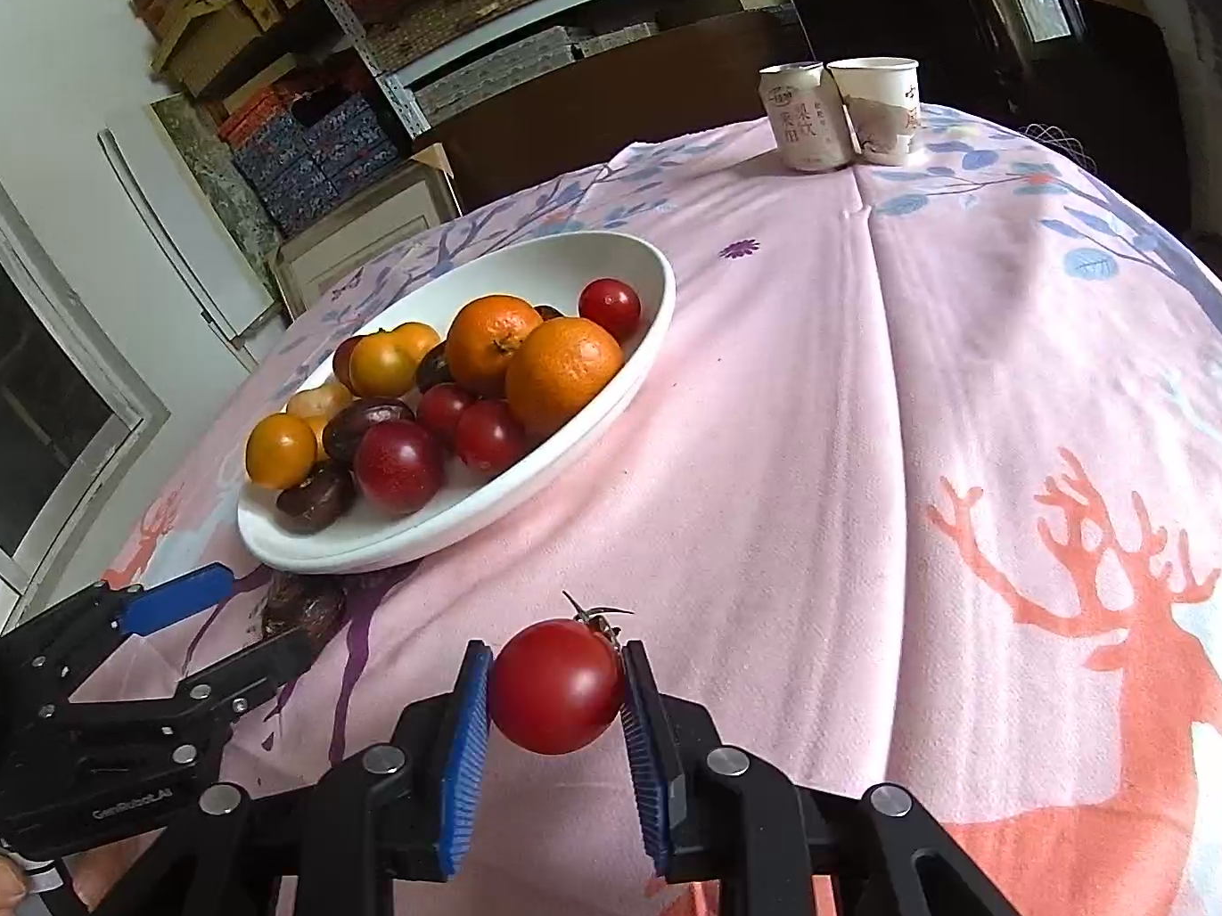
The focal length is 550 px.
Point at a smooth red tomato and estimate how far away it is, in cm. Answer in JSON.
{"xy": [491, 440], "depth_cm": 20.7}
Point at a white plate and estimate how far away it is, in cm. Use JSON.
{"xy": [545, 271], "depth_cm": 31.9}
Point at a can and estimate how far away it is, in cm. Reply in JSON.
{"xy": [799, 94], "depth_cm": 28.8}
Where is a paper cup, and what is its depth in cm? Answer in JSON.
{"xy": [882, 147], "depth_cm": 28.7}
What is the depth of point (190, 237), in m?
1.150
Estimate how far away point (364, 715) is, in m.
0.180
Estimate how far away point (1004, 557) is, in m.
0.113
